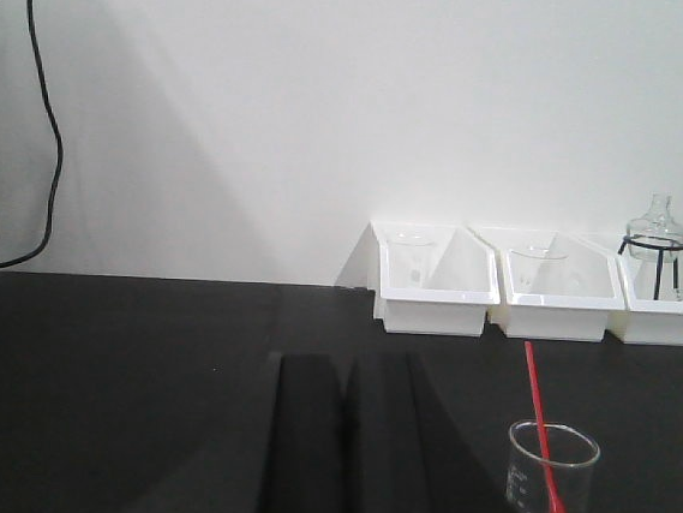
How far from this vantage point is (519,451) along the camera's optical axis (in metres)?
0.389

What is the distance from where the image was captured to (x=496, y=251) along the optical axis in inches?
31.28

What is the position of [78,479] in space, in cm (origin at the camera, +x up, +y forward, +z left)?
(-16.6, 44.9, 19.6)

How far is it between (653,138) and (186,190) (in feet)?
2.428

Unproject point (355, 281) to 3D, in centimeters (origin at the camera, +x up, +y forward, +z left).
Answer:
(-4.2, 97.2, -2.4)

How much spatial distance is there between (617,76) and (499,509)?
0.979 m

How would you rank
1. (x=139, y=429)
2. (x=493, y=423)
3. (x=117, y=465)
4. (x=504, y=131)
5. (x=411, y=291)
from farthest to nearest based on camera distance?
1. (x=504, y=131)
2. (x=411, y=291)
3. (x=493, y=423)
4. (x=139, y=429)
5. (x=117, y=465)

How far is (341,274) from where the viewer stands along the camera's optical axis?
0.969 meters

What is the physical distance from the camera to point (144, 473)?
46.0 centimetres

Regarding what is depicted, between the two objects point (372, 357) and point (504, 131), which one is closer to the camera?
point (372, 357)

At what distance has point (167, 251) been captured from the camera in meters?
0.947

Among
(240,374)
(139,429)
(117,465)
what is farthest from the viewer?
(240,374)

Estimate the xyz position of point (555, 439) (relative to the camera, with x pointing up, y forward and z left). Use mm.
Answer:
(-129, 422, -151)

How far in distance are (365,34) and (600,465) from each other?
0.658m

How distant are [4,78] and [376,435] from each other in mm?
979

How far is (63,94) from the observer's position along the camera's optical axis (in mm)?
885

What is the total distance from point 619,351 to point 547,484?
1.455ft

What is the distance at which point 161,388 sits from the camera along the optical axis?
0.593 meters

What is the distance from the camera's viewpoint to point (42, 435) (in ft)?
1.651

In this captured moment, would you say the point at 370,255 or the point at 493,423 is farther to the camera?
the point at 370,255

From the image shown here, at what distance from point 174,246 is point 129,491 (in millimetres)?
552

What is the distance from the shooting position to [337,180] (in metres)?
0.932

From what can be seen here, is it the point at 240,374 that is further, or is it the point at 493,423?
the point at 240,374
